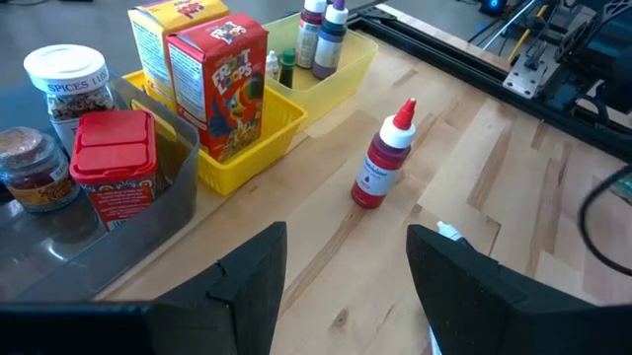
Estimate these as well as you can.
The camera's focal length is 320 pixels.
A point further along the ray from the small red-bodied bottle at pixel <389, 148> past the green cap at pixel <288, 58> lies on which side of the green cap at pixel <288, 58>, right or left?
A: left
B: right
A
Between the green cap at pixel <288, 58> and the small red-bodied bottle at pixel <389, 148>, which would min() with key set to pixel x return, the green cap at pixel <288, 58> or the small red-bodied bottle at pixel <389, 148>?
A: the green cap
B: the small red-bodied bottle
A
